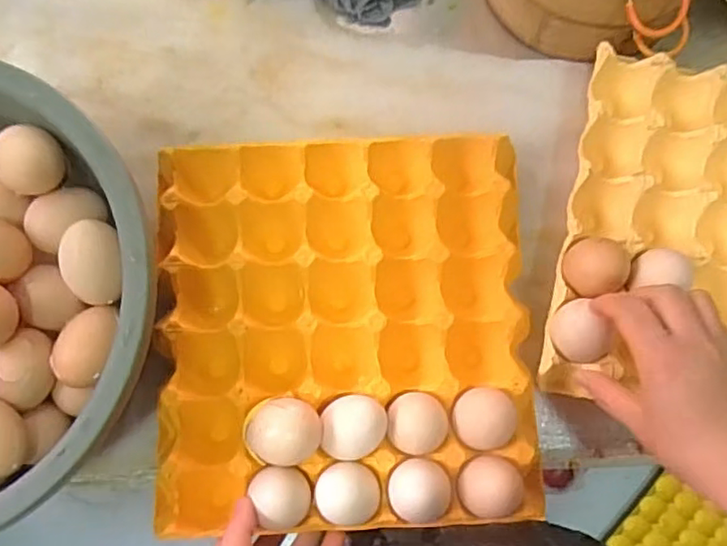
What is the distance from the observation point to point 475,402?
1.391 ft

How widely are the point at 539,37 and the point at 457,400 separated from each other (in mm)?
309

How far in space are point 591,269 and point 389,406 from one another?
173 mm

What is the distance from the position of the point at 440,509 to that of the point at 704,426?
0.172 metres

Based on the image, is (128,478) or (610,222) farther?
(610,222)

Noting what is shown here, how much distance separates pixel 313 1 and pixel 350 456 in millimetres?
389

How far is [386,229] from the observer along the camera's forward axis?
49.0 cm

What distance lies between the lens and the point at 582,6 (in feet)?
1.594

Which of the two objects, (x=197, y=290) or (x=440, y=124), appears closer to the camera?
(x=197, y=290)

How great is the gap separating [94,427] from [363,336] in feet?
0.618

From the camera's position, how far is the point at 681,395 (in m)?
0.339

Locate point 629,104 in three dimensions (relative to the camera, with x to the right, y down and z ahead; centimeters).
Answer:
(21.3, -13.2, 51.4)

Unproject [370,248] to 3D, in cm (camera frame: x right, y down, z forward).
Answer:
(0.5, -1.6, 45.2)

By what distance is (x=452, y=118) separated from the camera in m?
0.529

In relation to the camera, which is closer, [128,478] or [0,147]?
[0,147]

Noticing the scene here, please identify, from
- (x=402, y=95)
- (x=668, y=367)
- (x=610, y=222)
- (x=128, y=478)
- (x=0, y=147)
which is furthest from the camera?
(x=402, y=95)

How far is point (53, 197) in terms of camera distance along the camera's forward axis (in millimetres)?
419

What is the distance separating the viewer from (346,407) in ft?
1.320

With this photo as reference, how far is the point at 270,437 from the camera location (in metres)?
0.394

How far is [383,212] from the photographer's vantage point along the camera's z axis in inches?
19.13

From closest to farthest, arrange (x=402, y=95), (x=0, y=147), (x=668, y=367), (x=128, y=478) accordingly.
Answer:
(x=668, y=367), (x=0, y=147), (x=128, y=478), (x=402, y=95)

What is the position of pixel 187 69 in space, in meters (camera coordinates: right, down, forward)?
(-0.148, -0.168, 0.539)

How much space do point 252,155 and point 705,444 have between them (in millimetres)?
358
